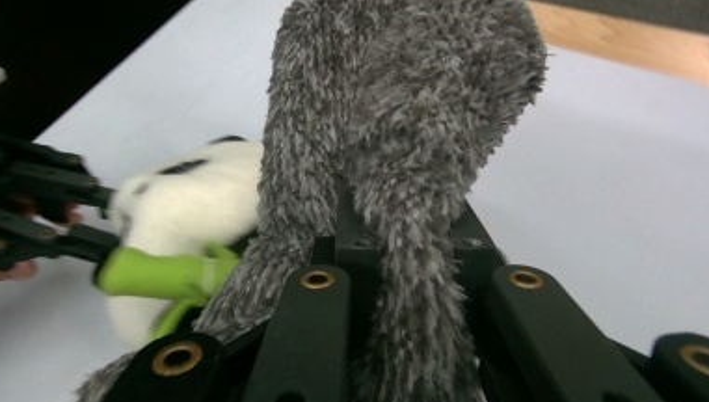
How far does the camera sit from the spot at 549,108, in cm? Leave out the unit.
28.9
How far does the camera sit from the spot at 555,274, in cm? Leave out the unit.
23.6
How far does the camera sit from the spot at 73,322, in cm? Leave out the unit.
31.8
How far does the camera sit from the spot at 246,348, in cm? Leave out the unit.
6.7
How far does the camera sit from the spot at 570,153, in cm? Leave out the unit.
26.8
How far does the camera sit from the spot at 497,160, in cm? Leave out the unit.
28.1
